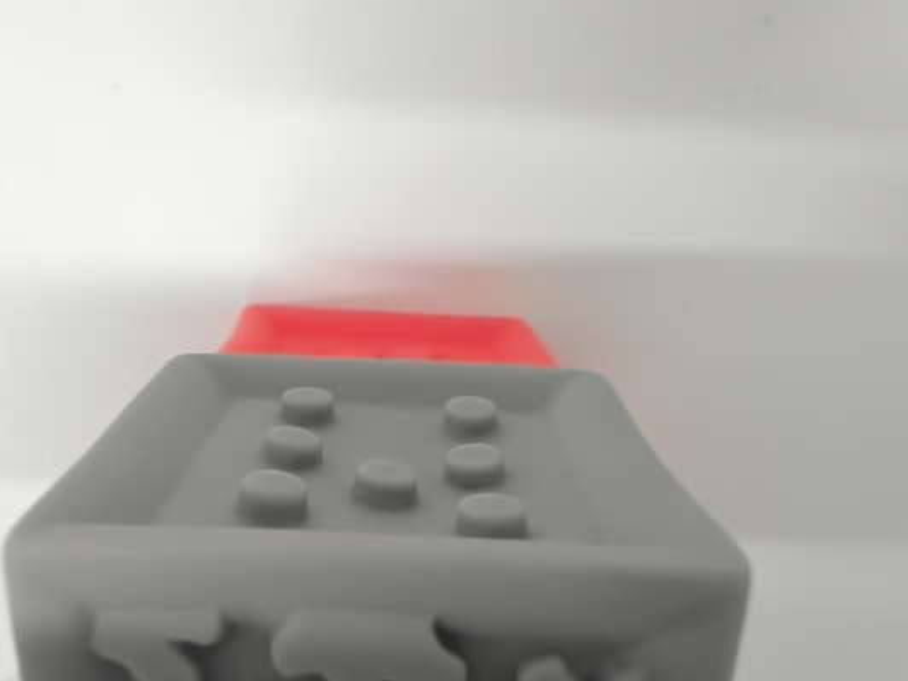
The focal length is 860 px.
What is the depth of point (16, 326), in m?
0.169
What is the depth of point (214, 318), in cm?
16.7
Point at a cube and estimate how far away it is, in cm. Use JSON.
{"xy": [343, 582], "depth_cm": 6.8}
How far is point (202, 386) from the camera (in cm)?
9.9
